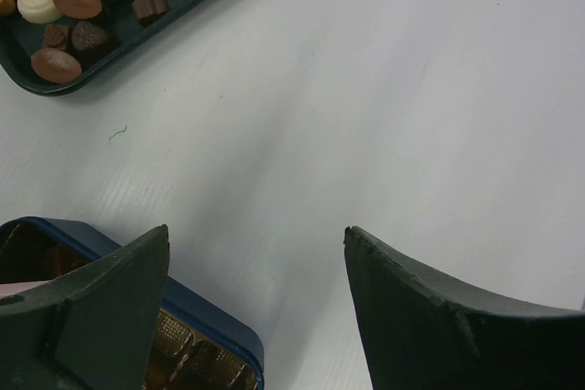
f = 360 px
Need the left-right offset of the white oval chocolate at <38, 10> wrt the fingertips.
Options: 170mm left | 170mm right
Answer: 170mm left
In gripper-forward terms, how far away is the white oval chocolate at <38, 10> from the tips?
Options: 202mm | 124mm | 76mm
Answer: 202mm
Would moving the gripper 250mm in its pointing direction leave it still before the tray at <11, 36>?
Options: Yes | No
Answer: No
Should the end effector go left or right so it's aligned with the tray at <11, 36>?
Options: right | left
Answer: left
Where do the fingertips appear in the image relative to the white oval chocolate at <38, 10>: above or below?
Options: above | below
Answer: below
